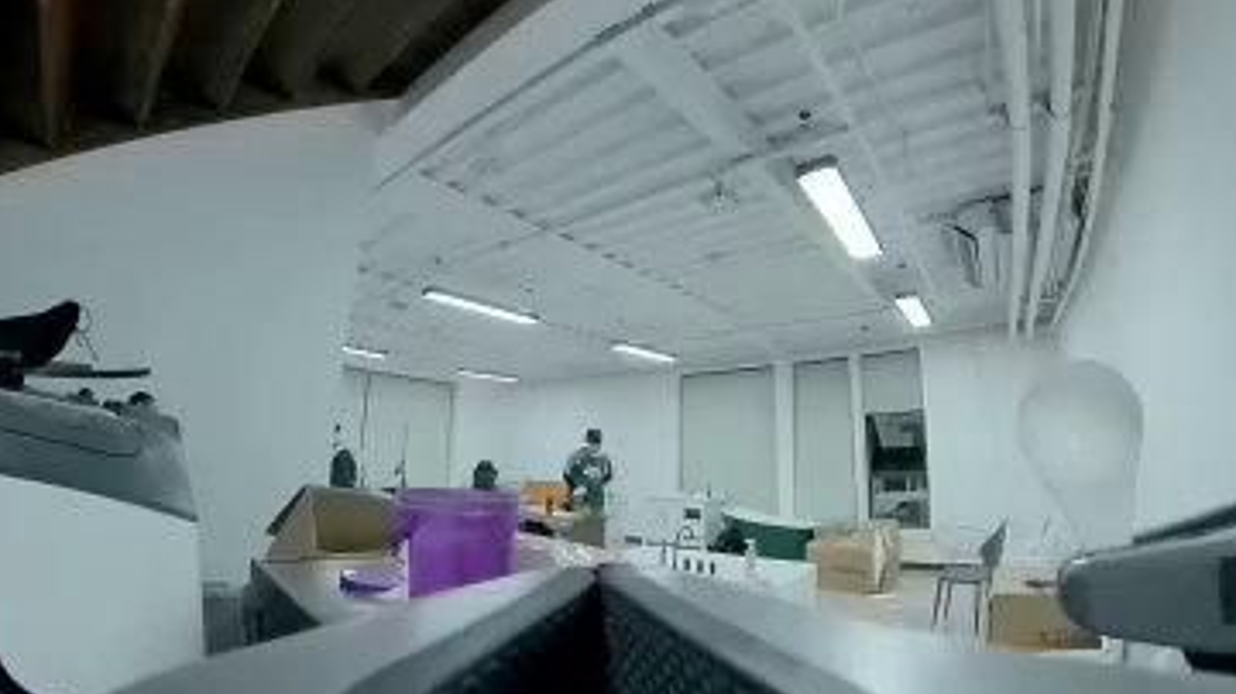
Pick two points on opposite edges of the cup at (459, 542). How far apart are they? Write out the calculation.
Physical span ≈ 14.0 cm
Edge pixels: (399, 542), (516, 542)
Span in pixels = 516 - 399 = 117 px
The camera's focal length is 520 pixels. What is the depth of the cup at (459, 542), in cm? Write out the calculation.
Depth = focal length * physical span / span in pixels = 520 * 14.0 / 117 = 62.2 cm
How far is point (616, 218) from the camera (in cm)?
331.1
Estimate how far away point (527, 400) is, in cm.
579.6
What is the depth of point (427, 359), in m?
5.01
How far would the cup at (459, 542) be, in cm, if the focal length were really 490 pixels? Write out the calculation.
Depth = focal length * physical span / span in pixels = 490 * 14.0 / 117 = 58.6 cm
